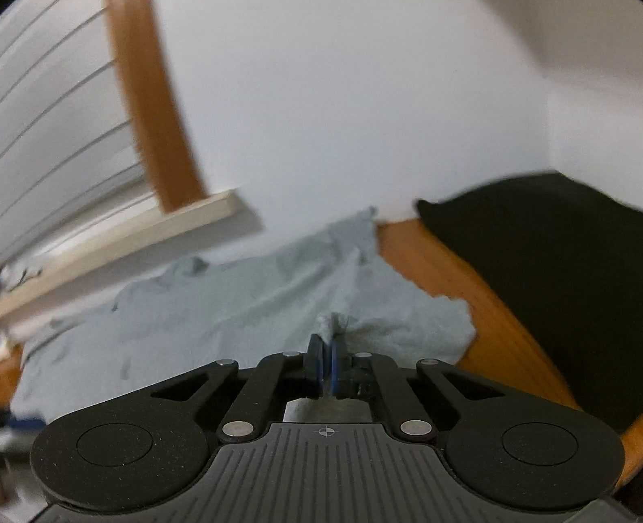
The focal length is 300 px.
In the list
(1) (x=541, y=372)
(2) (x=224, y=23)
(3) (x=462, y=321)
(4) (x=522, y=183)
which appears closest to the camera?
(1) (x=541, y=372)

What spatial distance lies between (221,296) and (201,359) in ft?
0.30

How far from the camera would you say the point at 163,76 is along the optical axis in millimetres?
300

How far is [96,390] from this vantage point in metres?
0.25

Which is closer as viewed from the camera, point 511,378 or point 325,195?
point 511,378

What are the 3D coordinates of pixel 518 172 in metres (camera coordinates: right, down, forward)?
(0.333, -0.154, 0.420)

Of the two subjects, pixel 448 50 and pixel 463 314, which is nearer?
pixel 463 314

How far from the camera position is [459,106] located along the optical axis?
0.37m

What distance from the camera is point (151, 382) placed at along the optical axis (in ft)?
0.83

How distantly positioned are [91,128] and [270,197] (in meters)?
0.36

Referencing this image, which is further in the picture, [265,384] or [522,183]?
[522,183]

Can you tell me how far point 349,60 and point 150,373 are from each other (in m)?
0.44

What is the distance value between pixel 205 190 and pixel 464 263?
343 mm

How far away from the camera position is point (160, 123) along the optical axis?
32.8cm

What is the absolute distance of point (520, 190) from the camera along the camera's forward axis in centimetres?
38.1

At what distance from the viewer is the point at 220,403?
0.07 metres

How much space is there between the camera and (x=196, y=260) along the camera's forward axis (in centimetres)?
41.5

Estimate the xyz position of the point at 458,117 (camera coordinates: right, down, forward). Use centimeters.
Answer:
(19.8, -21.3, 37.7)

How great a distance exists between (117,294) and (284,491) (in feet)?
1.58

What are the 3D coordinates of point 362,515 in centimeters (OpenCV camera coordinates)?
(0.6, 3.8, 3.3)

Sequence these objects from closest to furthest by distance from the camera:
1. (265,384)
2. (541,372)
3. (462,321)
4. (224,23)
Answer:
(265,384), (541,372), (462,321), (224,23)

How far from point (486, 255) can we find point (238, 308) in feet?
0.91

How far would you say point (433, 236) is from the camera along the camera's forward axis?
0.38 m
